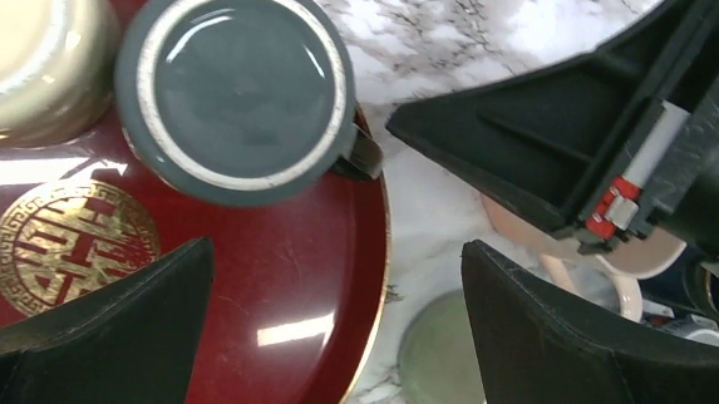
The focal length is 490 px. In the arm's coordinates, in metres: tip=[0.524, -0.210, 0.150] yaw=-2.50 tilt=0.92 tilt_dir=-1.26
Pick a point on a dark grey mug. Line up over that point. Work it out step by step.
Dark grey mug: pixel (235, 89)
Spot straight below the gripper: (257, 219)
Offset right in the image ≈ -0.025 m
Offset up in the image ≈ 0.052 m
Image right, in the arm's axes = (cos(yaw), sin(yaw)) = (cos(-2.50), sin(-2.50)) = (-0.801, -0.598)
Image up, in the arm's axes = (-sin(yaw), cos(yaw)) = (0.598, -0.801)
Move = offset right × image right + offset up × image up = -0.025 × (-0.801, -0.598) + 0.052 × (0.598, -0.801) = (0.051, -0.027) m
Target = tip + move = (0.524, -0.210) + (0.051, -0.027) = (0.575, -0.237) m
Distance to move = √(0.051² + (-0.027)²) = 0.058 m
Already lined up (within 0.02 m)? 0.058 ≥ 0.02, so no
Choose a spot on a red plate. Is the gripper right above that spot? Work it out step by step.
Red plate: pixel (266, 372)
Spot straight below the gripper: (257, 219)
Offset right in the image ≈ 0.004 m
Offset up in the image ≈ -0.084 m
Image right, in the arm's axes = (cos(yaw), sin(yaw)) = (cos(-2.50), sin(-2.50)) = (-0.801, -0.598)
Image up, in the arm's axes = (-sin(yaw), cos(yaw)) = (0.598, -0.801)
Move = offset right × image right + offset up × image up = 0.004 × (-0.801, -0.598) + (-0.084) × (0.598, -0.801) = (-0.053, 0.065) m
Target = tip + move = (0.524, -0.210) + (-0.053, 0.065) = (0.471, -0.145) m
Distance to move = √((-0.053)² + 0.065²) = 0.084 m
Lined up (within 0.02 m)? 0.084 ≥ 0.02, so no
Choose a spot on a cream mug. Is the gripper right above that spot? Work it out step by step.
Cream mug: pixel (9, 8)
Spot straight below the gripper: (257, 219)
Offset right in the image ≈ -0.091 m
Offset up in the image ≈ 0.073 m
Image right, in the arm's axes = (cos(yaw), sin(yaw)) = (cos(-2.50), sin(-2.50)) = (-0.801, -0.598)
Image up, in the arm's axes = (-sin(yaw), cos(yaw)) = (0.598, -0.801)
Move = offset right × image right + offset up × image up = -0.091 × (-0.801, -0.598) + 0.073 × (0.598, -0.801) = (0.117, -0.004) m
Target = tip + move = (0.524, -0.210) + (0.117, -0.004) = (0.641, -0.214) m
Distance to move = √(0.117² + (-0.004)²) = 0.117 m
Lined up (within 0.02 m)? 0.117 ≥ 0.02, so no
